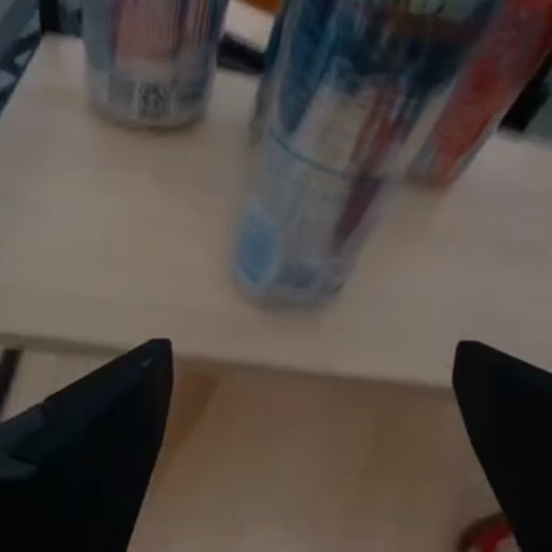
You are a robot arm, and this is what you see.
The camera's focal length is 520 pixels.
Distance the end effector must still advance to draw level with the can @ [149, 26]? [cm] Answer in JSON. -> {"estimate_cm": 13.3}
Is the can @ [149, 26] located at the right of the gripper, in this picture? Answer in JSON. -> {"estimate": false}
